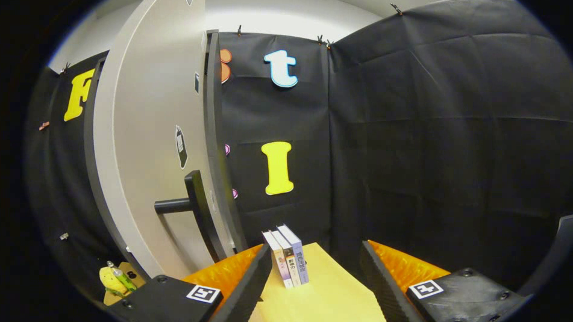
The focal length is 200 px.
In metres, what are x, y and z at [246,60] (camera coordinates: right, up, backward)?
(-0.225, 0.597, -0.895)

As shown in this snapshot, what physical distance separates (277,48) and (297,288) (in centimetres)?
131.5

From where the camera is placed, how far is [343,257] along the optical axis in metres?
1.108

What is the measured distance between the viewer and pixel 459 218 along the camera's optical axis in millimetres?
498

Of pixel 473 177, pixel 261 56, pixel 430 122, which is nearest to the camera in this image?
pixel 473 177

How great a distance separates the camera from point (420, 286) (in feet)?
0.187

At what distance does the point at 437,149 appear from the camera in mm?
587

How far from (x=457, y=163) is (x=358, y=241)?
29.58 inches

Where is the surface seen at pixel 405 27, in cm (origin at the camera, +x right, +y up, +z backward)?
(50.7, 71.1, -57.3)

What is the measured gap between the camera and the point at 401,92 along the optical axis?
70.1 centimetres

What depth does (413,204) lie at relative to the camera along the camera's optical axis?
70.1cm

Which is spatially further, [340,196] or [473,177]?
[340,196]

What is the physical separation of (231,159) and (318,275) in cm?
69.2

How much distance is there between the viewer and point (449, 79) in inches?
18.92

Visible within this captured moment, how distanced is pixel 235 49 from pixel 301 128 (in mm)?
622

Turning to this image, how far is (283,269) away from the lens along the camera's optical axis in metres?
0.566

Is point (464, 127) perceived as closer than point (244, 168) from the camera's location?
Yes
